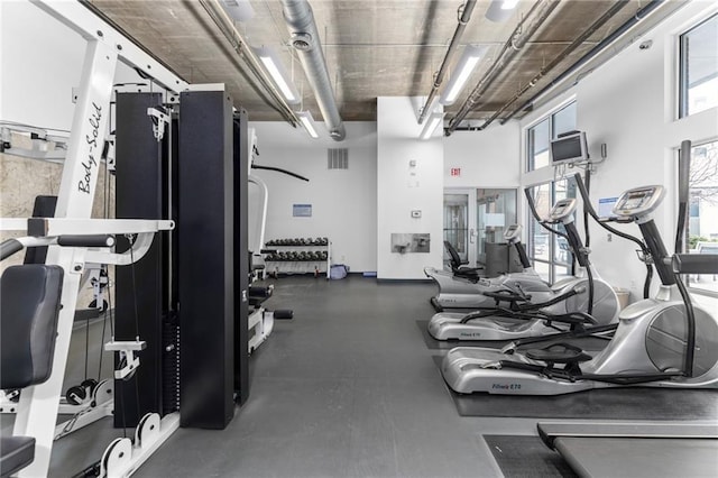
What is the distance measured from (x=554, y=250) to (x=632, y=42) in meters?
3.70

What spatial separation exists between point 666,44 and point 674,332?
3.66 meters

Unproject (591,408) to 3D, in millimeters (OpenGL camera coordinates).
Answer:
(1743, -1273, -2424)

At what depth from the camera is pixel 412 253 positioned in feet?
24.1

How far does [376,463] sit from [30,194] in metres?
4.92

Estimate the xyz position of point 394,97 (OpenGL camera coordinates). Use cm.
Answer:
(80, 321, -733)

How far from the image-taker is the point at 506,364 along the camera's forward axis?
267cm

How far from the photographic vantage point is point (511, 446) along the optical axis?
6.69 ft

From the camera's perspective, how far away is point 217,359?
218 centimetres

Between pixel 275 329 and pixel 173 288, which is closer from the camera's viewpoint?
pixel 173 288

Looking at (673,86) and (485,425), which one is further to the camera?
(673,86)

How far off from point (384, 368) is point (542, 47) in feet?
17.4

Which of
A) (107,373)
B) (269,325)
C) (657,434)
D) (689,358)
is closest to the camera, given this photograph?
(657,434)

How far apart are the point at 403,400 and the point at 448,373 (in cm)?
50

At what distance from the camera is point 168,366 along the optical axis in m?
2.22

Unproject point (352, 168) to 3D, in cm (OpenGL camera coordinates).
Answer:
(-17, 188, -868)

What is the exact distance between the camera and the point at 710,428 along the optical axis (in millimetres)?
2037

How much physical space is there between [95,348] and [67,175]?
117 inches

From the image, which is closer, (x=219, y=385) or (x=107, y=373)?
(x=219, y=385)

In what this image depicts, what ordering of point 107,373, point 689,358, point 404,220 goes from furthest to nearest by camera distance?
point 404,220 > point 107,373 > point 689,358

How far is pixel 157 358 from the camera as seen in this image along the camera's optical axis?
2148mm

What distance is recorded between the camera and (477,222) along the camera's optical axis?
8.38 meters

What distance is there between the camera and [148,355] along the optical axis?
7.03 ft
